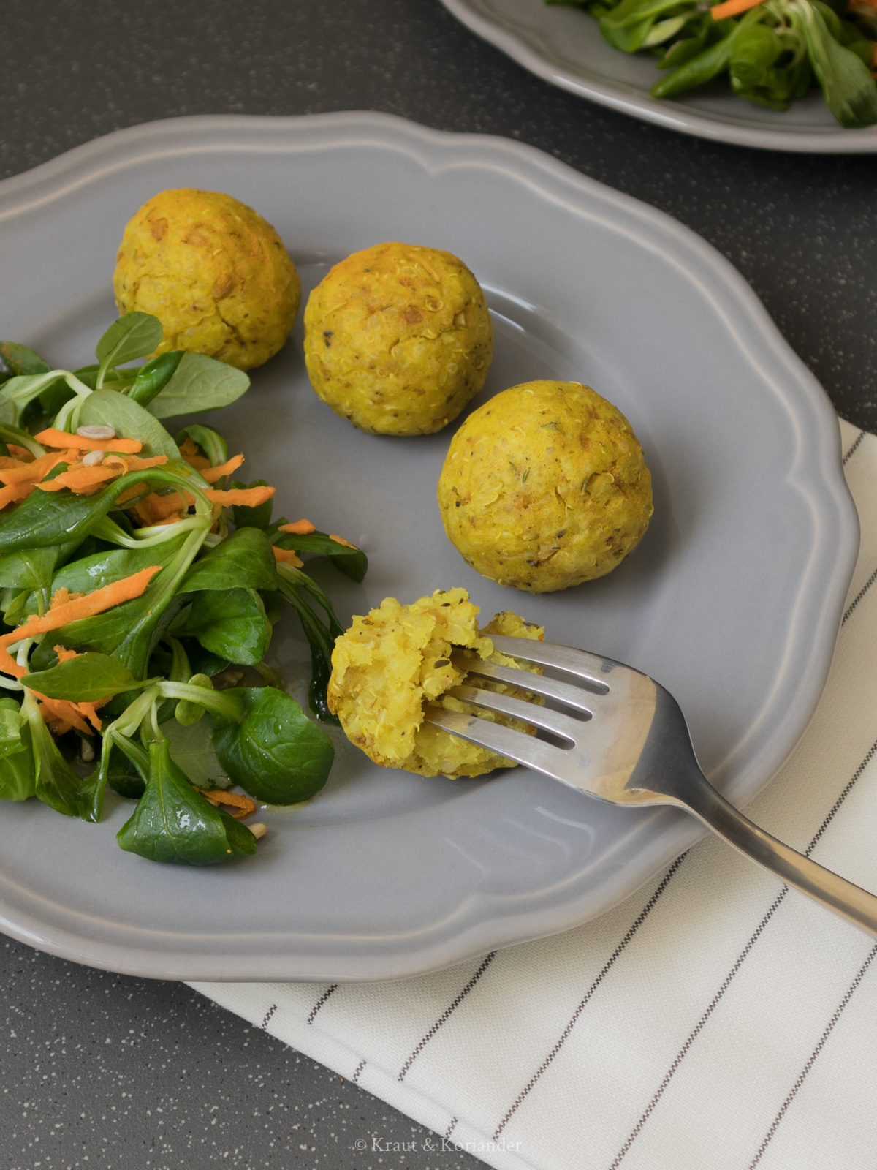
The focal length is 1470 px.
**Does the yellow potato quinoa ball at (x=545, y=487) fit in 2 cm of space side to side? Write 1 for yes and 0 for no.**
0

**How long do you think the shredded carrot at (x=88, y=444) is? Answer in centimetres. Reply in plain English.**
It's about 2.6 cm long.

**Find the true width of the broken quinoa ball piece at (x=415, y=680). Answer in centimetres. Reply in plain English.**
Roughly 4.1 cm.

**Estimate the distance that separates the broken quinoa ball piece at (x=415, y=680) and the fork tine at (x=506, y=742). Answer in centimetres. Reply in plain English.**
roughly 2.4 cm

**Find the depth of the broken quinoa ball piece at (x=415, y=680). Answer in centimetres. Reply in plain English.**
Roughly 32.7 cm.

